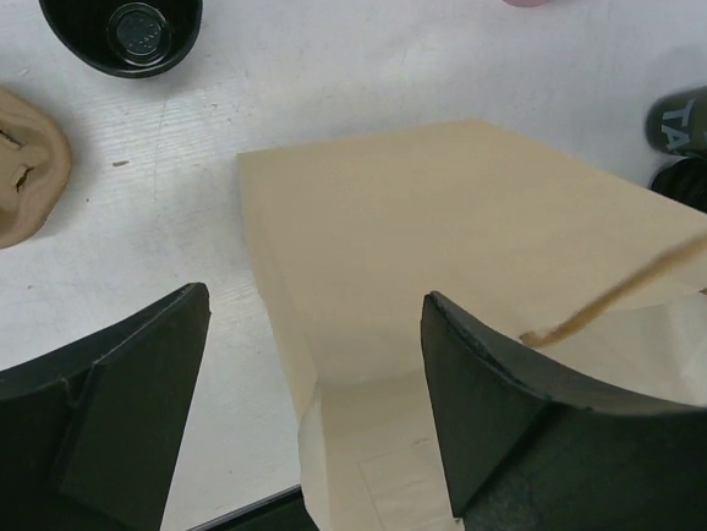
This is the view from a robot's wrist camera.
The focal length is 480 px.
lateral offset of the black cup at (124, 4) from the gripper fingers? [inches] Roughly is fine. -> Roughly 6 in to the left for the black cup at (124, 4).
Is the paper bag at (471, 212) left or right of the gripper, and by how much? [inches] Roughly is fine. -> 3 in to the right, approximately.
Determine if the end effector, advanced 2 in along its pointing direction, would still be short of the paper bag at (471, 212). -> Yep.
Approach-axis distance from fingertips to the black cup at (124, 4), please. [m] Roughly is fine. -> Around 0.28 m to go.
